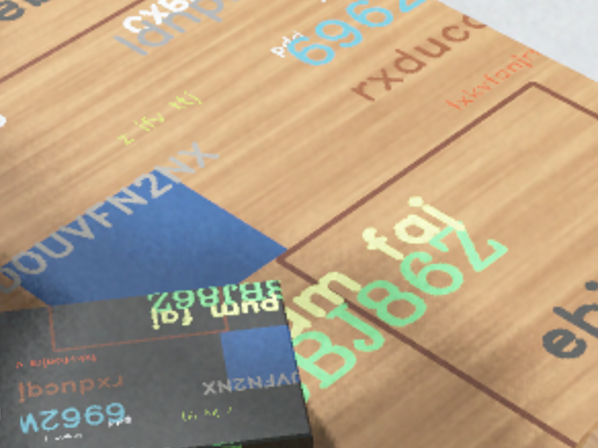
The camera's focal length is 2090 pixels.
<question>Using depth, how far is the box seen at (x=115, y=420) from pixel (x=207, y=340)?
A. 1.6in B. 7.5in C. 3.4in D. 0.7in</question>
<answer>A</answer>
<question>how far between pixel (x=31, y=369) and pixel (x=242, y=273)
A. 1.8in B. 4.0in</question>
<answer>B</answer>
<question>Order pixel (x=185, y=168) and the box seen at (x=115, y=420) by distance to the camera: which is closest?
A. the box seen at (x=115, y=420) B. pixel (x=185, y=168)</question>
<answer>A</answer>
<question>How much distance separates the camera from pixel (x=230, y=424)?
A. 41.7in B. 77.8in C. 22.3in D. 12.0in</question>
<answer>C</answer>
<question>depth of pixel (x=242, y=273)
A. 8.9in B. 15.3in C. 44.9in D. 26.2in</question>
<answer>D</answer>
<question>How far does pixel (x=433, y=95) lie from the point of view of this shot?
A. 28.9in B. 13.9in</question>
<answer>A</answer>
